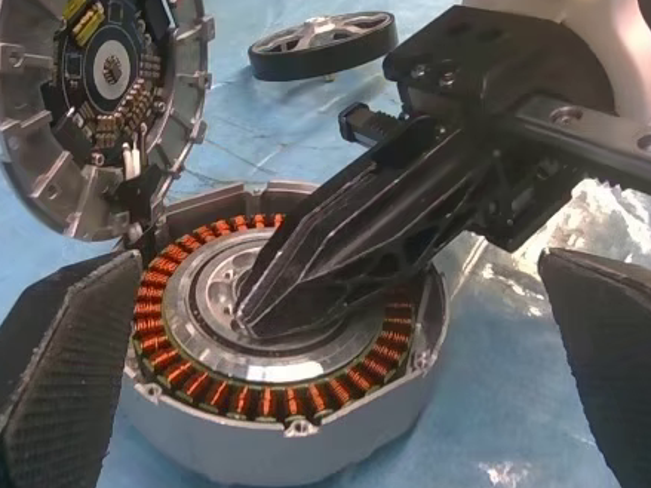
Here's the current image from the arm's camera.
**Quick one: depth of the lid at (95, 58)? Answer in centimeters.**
14.0 centimeters.

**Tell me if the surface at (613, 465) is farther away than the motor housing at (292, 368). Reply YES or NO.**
NO

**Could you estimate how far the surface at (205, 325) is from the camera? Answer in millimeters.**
Depth: 144 millimeters.

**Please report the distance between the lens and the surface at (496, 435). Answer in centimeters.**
16.4 centimeters from the camera.

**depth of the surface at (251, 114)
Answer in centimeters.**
The camera is 29.2 centimeters from the surface at (251, 114).

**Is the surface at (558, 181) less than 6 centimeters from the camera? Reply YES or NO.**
NO

